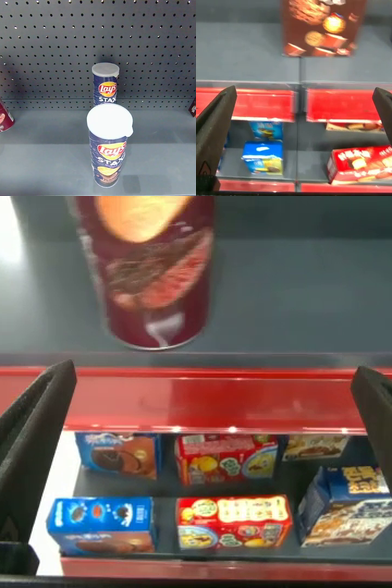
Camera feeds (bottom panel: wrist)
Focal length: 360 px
> How far does the camera sit from the maroon can at (153, 271) (inches)? Round it.
6
> How far does the camera sit from point (317, 544) (inches)? Round it.
18
> How far does the camera sit from point (173, 250) (inches)? Round it.
6
> How far does the camera sit from point (199, 513) (inches)? Round it.
16
> How far does the camera sit from point (88, 526) (inches)? Round it.
16
> How far does the camera sit from point (338, 380) (inches)? Round it.
7
